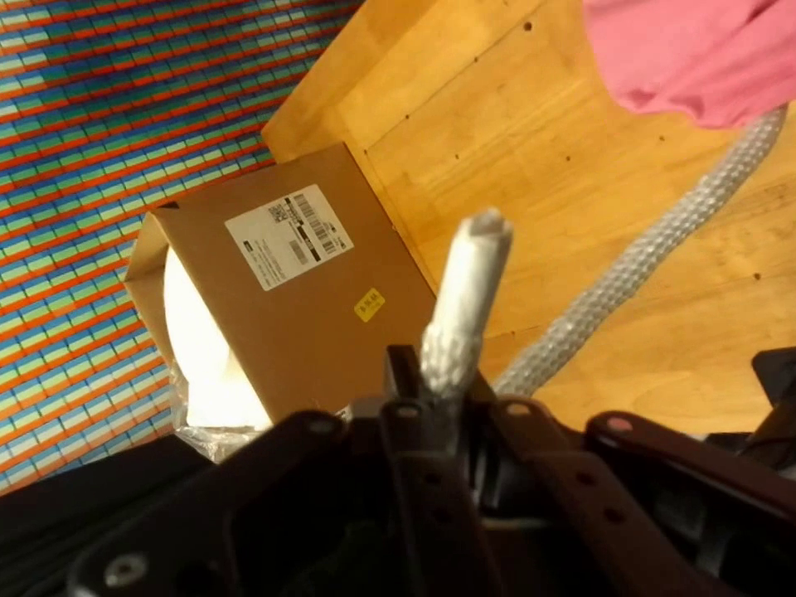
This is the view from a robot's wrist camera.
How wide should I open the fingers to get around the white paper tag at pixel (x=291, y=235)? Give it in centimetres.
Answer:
It's about 10.2 cm across.
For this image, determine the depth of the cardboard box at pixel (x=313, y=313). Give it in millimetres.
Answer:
It's about 764 mm away.
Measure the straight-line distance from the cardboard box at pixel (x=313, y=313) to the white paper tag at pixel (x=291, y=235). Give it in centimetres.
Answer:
10.8 cm
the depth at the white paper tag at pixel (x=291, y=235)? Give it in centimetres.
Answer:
It's roughly 78.7 cm from the lens.
